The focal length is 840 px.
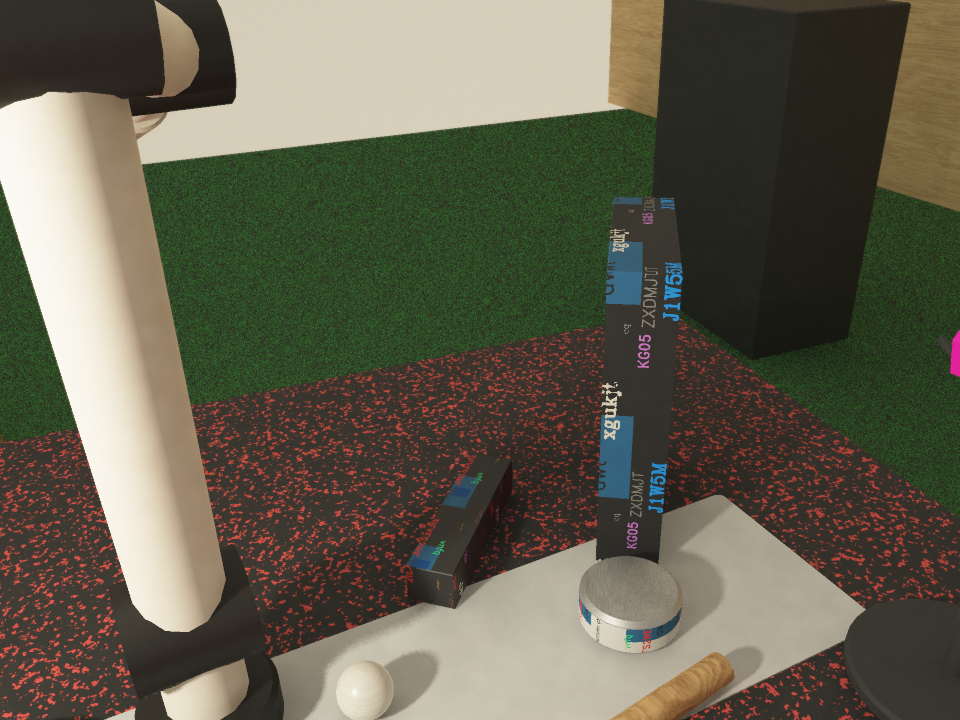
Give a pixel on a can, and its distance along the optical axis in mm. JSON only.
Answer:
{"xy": [630, 604], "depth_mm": 684}

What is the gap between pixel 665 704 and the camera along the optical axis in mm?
610

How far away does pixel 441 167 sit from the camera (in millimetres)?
4302

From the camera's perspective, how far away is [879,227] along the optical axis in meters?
3.30

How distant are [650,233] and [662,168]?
2008mm

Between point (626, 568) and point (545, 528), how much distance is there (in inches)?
4.87

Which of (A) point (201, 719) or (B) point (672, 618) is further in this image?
(B) point (672, 618)

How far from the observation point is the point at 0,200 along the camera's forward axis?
4046 mm

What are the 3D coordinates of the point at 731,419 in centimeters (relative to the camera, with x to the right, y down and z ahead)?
(29.6, 7.0, 99.2)

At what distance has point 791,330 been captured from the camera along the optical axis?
2375 millimetres

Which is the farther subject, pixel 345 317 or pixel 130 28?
pixel 345 317

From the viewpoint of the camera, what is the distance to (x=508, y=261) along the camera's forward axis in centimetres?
311.3

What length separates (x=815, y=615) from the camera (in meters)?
0.71

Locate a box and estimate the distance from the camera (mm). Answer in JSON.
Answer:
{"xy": [637, 375], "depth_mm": 685}

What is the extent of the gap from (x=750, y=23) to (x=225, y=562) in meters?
2.00

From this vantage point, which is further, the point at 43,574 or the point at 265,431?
the point at 265,431

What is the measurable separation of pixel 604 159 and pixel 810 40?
7.745ft

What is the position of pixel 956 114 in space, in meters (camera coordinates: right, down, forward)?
(1.892, -0.975, 3.349)

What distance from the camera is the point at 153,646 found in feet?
1.78
